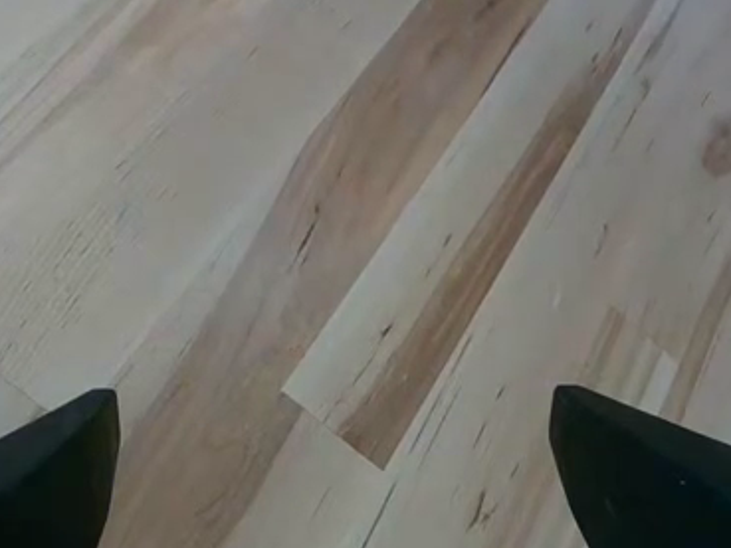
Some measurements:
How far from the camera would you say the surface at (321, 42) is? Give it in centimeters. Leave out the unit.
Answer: 24.7
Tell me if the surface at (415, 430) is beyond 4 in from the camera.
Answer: Yes.
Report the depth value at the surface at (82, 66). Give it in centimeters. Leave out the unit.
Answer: 20.4
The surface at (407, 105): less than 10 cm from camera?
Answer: No.
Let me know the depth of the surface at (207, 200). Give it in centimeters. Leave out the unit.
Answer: 21.1
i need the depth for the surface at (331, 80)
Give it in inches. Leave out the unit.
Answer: 9.6
